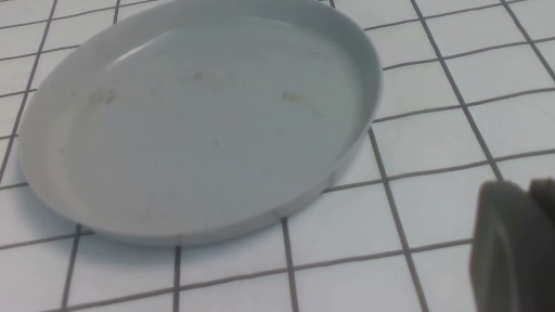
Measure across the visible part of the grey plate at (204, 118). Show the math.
True size: about 19.3 cm
Edges: (23, 168), (381, 71)
Apparent size = sqrt((381 - 23)^2 + (168 - 71)^2) = 371 px
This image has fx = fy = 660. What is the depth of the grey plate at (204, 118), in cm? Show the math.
Depth = focal length * true size / apparent size = 660 * 19.3 / 371 = 34.3 cm
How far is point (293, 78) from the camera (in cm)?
38.2
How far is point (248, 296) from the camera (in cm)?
27.9
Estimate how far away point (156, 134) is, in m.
0.37
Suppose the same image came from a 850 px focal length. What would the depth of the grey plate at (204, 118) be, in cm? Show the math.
Depth = focal length * true size / apparent size = 850 * 19.3 / 371 = 44.2 cm
